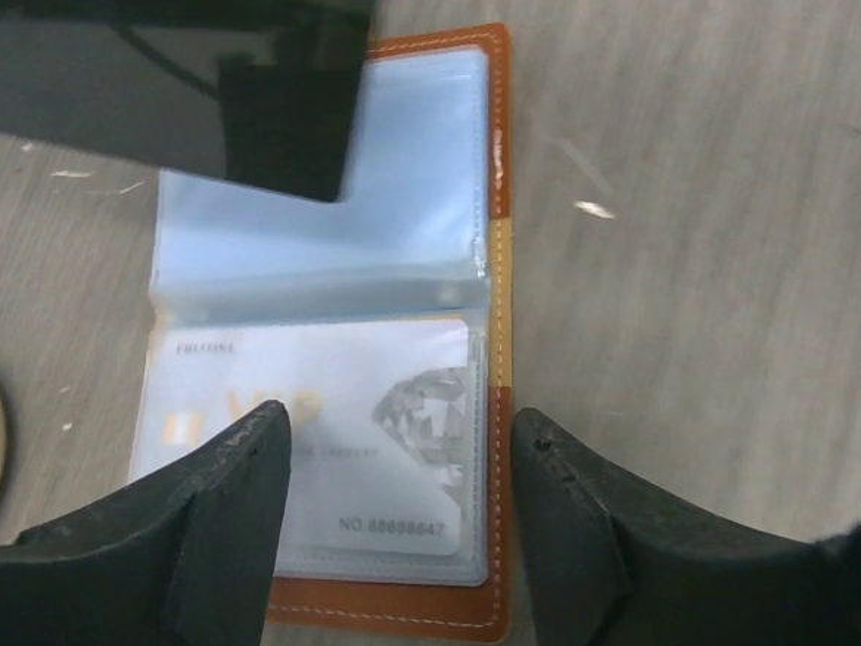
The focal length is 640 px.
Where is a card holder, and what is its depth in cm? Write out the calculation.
Location: (333, 303)
Opposite edges: (155, 333), (509, 333)
Apparent size = 509 - 155 = 354 px
Physical size ≈ 9.8 cm
Depth = focal length * physical size / apparent size = 640 * 9.8 / 354 = 17.7 cm
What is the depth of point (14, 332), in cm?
20.6
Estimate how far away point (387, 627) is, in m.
0.148
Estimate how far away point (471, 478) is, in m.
0.143
